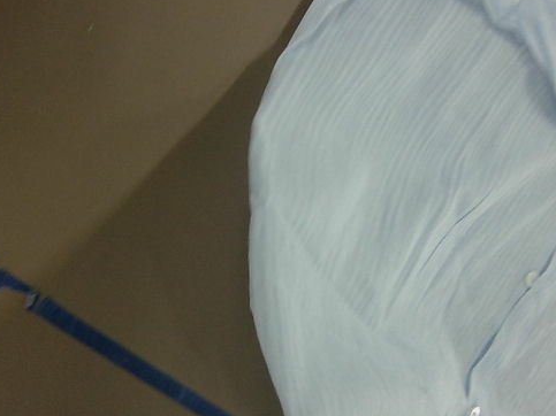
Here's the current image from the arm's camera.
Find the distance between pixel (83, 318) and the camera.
Approx. 0.284 m

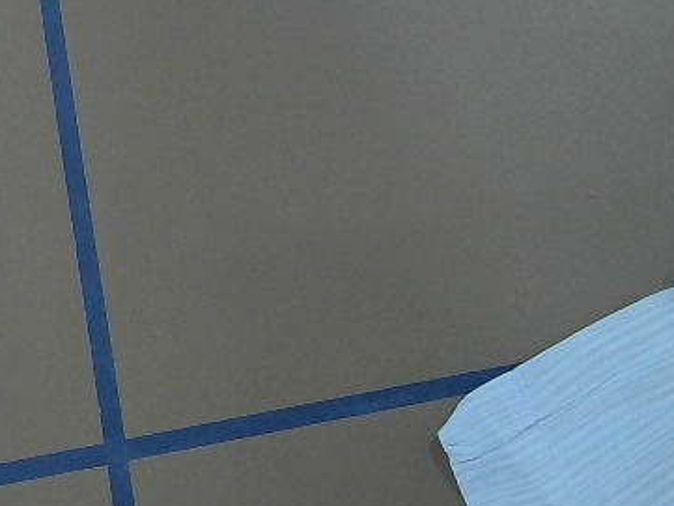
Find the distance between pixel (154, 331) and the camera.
Approx. 0.417 m

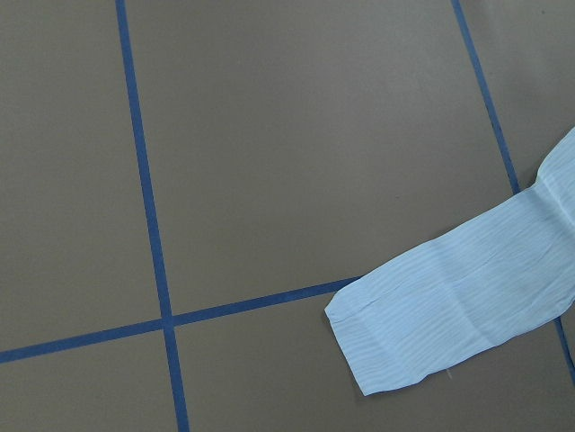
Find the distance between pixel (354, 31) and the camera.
Approx. 0.492 m

